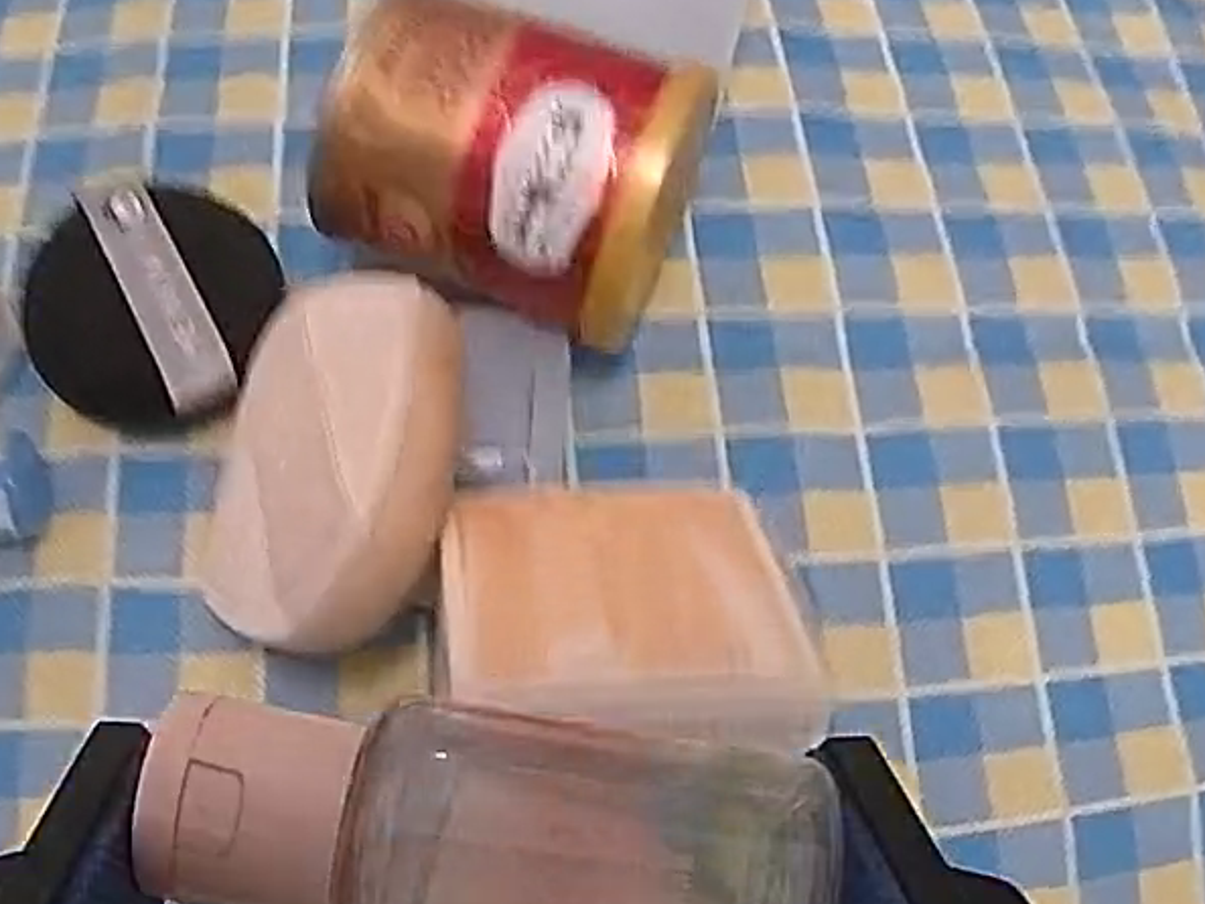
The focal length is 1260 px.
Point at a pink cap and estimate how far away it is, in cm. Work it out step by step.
Pixel: (244, 787)
Opposite edges: (139, 789), (339, 826)
Span in the image = sqrt((339 - 139)**2 + (826 - 789)**2) = 203 px
Actual span ~ 1.7 cm
Depth = focal length * actual span / span in the image = 1260 * 1.7 / 203 = 10.6 cm
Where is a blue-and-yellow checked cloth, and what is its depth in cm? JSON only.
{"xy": [999, 303], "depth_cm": 25.3}
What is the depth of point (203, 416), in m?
0.237
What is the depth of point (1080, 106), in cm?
27.9
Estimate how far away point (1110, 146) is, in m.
0.274
